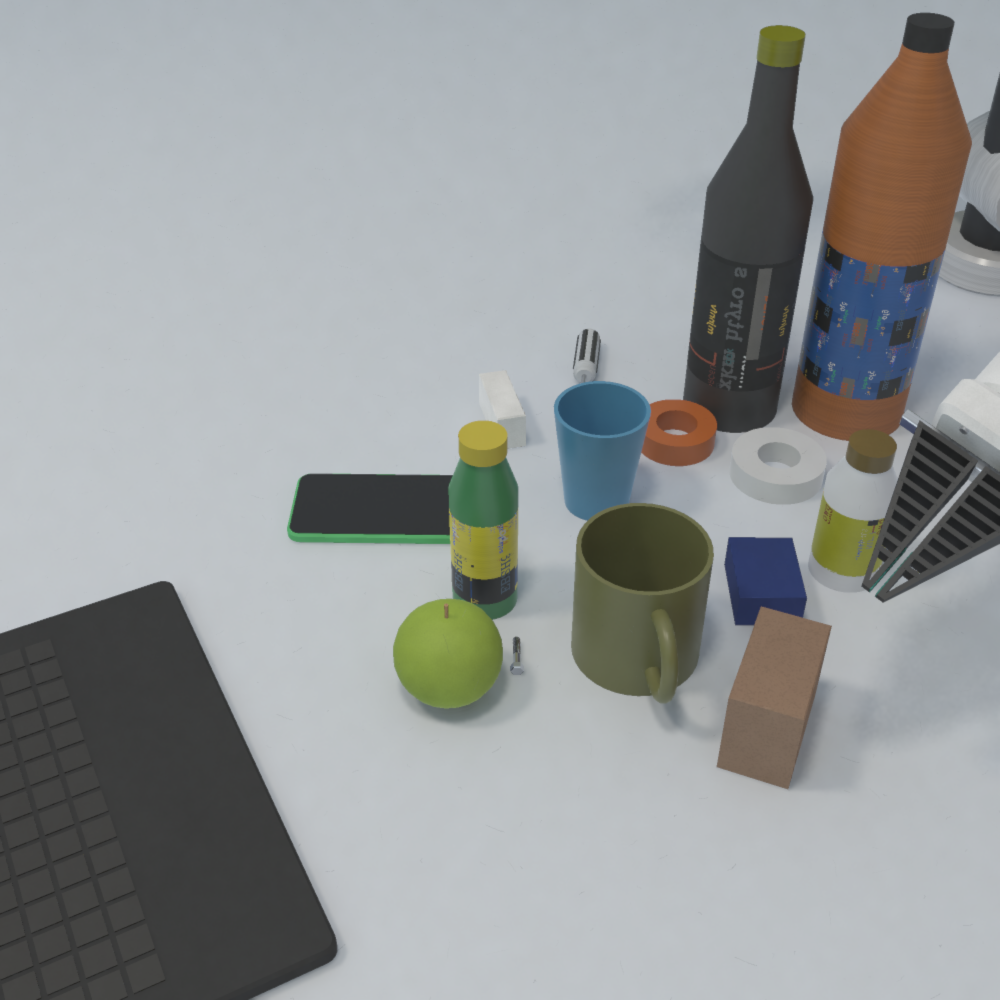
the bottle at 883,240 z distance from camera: 874 mm
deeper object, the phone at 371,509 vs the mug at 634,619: the phone
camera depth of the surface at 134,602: 832 mm
